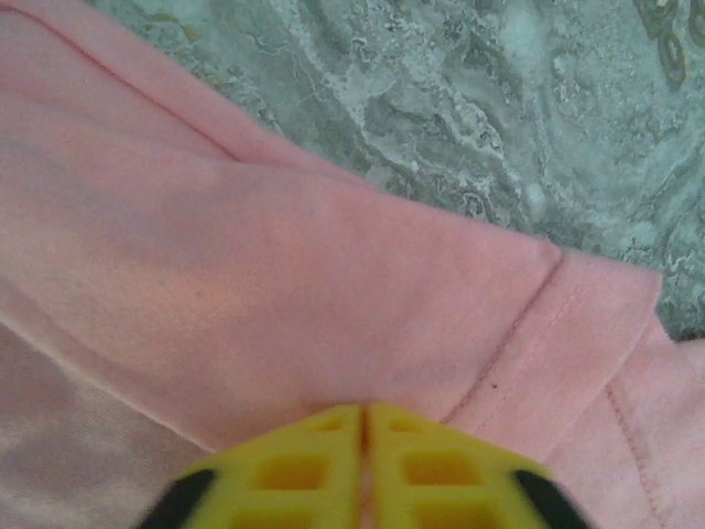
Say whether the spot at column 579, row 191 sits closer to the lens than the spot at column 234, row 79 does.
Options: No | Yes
No

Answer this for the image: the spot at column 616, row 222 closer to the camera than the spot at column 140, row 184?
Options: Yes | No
No

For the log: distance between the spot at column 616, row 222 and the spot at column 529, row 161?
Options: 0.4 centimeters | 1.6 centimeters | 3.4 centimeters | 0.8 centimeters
3.4 centimeters

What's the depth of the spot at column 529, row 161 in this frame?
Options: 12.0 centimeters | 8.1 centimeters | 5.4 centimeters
12.0 centimeters

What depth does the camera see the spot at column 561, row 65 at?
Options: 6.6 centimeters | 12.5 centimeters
12.5 centimeters

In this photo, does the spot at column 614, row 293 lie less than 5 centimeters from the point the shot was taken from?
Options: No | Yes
No

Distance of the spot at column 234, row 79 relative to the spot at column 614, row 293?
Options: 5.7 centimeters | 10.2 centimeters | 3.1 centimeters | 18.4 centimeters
10.2 centimeters

